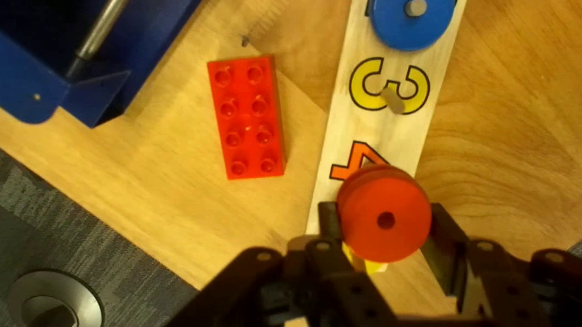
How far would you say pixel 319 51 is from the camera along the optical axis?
0.211m

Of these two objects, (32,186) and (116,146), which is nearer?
(116,146)

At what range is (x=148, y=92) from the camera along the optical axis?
0.226 meters

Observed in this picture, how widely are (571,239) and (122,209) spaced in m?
0.280

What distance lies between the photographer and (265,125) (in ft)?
0.677

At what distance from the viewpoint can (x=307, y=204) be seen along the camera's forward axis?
9.52 inches

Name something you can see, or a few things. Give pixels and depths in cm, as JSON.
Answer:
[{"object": "red brick", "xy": [247, 117], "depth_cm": 20.5}, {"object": "blue disc", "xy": [413, 12], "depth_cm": 16.9}, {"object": "round orange block", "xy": [389, 232], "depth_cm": 16.3}]

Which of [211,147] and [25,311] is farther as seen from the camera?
[25,311]

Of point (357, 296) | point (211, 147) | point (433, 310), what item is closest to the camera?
point (357, 296)

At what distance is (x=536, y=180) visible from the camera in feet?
0.737

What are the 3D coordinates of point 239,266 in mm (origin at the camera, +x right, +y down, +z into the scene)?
(-15, 30, 113)

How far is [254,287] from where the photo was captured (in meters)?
0.105

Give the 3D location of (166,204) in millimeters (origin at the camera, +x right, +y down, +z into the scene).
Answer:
(-77, 26, 249)

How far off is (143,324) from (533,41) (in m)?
1.564

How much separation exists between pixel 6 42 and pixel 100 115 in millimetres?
58

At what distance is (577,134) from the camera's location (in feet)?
0.702

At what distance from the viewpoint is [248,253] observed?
12.0cm

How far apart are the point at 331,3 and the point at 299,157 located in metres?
0.084
